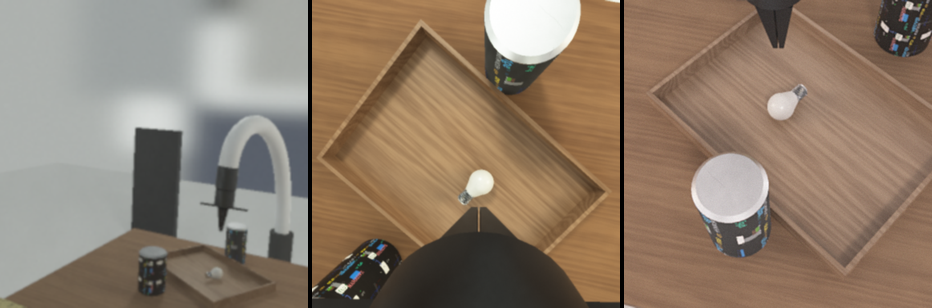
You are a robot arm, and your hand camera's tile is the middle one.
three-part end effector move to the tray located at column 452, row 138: Left by 36 mm; up by 55 mm; forward by 140 mm.
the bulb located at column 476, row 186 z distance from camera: 234 mm.
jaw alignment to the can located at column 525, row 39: Right by 32 mm; up by 121 mm.
